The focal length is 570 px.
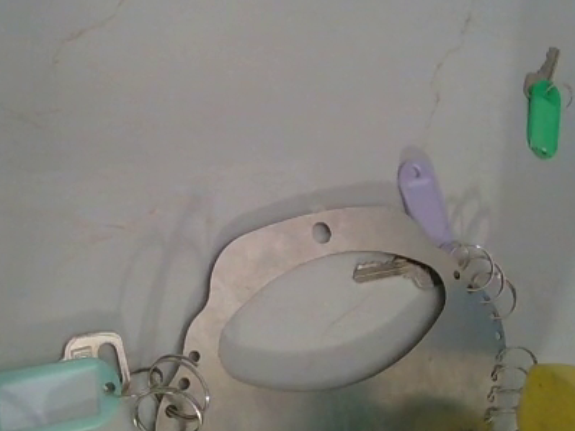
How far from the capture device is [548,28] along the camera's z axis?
368 millimetres

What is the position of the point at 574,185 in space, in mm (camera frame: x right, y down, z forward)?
(168, -18, 347)

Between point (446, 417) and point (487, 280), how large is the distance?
70 millimetres

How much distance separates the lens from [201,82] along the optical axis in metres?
0.23

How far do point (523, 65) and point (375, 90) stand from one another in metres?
0.12

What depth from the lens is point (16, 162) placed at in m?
0.18

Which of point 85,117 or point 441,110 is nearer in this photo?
point 85,117

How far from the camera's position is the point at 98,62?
206 millimetres

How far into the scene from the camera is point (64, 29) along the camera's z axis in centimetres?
20.1

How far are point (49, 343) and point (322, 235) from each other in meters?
0.12

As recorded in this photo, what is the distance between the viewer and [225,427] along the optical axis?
0.21m

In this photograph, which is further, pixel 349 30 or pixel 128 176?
pixel 349 30

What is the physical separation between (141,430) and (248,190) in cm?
9.7

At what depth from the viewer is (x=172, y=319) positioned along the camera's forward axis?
20.4cm

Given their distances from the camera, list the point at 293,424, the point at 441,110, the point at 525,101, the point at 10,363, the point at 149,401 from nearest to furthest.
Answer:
the point at 10,363, the point at 149,401, the point at 293,424, the point at 441,110, the point at 525,101

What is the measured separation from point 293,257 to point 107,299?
78 mm

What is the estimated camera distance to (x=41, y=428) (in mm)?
175

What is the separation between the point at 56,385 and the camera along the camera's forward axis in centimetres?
17.9

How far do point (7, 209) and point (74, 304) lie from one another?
0.04 m

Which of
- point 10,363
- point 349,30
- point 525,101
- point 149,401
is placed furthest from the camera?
point 525,101

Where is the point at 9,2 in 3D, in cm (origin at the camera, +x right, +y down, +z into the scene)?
(-10.1, -7.7, 19.3)

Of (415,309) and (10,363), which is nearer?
(10,363)

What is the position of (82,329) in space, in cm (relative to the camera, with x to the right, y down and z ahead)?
(-6.9, 3.8, 18.7)
